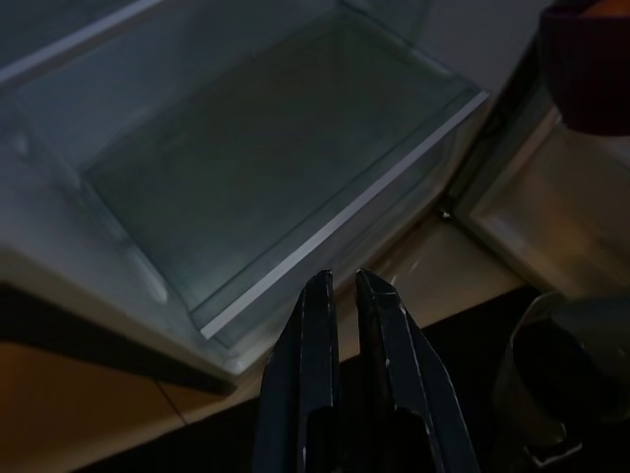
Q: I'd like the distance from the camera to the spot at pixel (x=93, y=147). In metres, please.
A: 0.461 metres.
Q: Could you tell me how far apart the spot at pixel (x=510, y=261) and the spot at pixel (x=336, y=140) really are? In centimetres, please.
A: 39.8 centimetres.
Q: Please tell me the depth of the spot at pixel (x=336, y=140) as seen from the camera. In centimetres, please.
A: 48.5 centimetres.
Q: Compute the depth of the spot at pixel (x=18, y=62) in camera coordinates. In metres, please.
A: 0.211 metres.
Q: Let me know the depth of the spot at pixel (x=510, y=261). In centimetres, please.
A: 68.1 centimetres.
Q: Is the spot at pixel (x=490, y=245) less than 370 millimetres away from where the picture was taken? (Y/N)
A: N.
